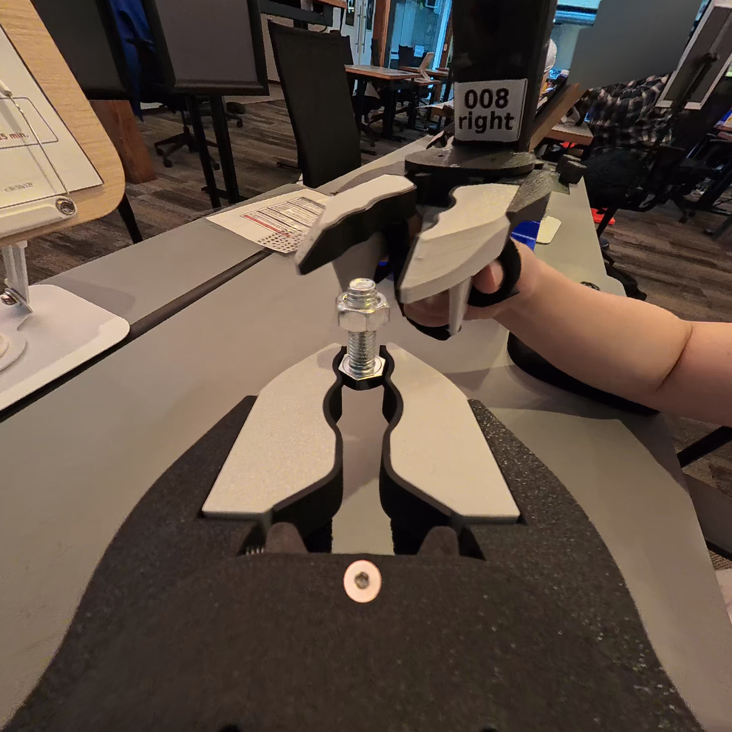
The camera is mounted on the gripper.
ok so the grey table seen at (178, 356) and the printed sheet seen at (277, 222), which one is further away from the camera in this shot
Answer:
The printed sheet.
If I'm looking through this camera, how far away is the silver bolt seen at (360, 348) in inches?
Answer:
4.2 inches.
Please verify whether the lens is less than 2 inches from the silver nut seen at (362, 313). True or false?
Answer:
False.
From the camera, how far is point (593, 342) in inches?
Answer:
11.4 inches.
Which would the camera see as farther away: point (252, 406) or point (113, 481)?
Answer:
Point (113, 481).
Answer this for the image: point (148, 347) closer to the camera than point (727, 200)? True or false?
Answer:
True.
